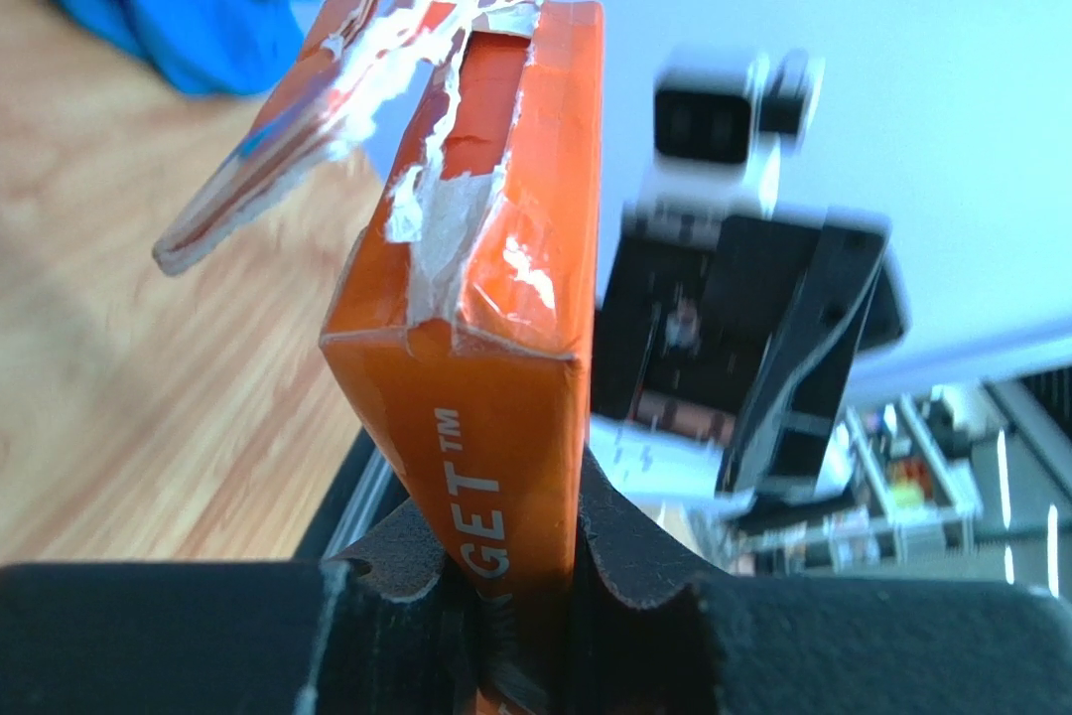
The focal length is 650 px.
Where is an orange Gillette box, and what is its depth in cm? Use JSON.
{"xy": [459, 326], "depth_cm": 5.5}
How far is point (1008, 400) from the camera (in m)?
3.448
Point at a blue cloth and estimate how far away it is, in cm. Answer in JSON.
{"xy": [220, 46], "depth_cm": 43.6}
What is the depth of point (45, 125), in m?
0.336
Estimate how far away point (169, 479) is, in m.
0.347
